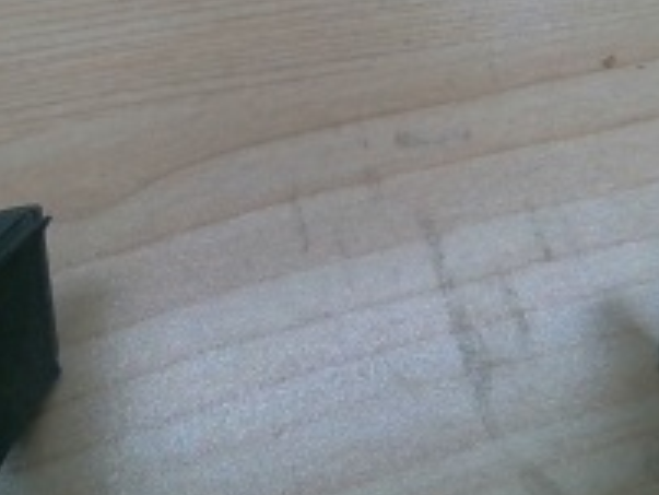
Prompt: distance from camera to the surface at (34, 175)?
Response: 110 mm

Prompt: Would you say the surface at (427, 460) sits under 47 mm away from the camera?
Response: no

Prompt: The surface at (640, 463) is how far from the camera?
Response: 98 mm

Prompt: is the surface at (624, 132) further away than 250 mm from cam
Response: no

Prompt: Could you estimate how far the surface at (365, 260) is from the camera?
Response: 107 mm

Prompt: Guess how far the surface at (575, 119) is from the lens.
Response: 119 mm

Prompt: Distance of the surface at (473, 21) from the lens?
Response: 127 mm

